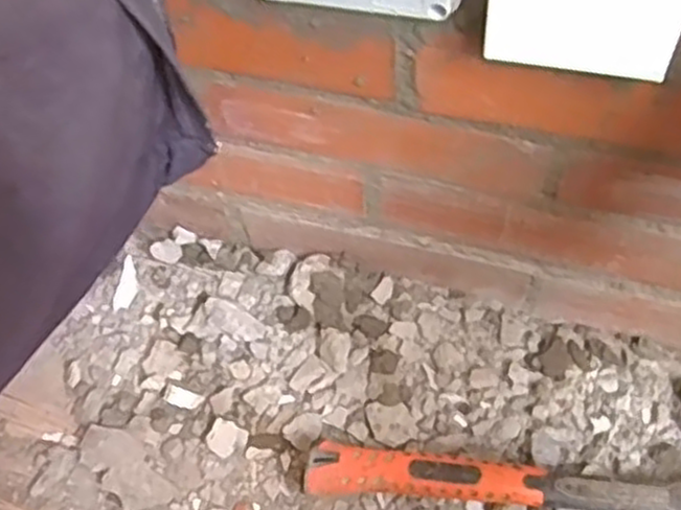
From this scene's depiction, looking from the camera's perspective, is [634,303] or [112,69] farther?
[634,303]

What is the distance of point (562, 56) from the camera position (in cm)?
38.3

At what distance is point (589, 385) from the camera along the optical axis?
0.583 metres

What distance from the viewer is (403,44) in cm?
43.5

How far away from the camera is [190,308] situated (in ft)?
2.121

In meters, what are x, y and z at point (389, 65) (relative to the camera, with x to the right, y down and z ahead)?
(0.028, -0.105, 0.450)

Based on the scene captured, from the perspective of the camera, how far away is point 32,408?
0.613 m

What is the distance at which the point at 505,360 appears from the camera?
0.592 meters

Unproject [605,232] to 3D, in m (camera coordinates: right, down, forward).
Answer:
(0.178, -0.014, 0.526)

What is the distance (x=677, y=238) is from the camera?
0.511 meters

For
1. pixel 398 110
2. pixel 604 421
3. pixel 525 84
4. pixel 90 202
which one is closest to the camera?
pixel 90 202

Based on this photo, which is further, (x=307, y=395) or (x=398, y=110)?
(x=307, y=395)

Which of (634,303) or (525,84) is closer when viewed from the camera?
(525,84)

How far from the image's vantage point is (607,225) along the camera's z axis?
519mm

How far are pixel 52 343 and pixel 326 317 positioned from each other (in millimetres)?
229

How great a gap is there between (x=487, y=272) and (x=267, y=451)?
0.217 metres

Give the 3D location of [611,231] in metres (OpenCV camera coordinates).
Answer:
(0.181, -0.015, 0.524)

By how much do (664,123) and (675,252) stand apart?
0.125 m

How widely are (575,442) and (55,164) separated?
44.3 cm

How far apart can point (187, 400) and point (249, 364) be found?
55mm

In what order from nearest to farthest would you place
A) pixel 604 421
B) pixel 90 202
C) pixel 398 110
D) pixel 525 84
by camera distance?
pixel 90 202, pixel 525 84, pixel 398 110, pixel 604 421

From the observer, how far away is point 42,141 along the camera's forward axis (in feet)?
0.753

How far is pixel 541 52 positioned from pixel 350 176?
0.641 feet
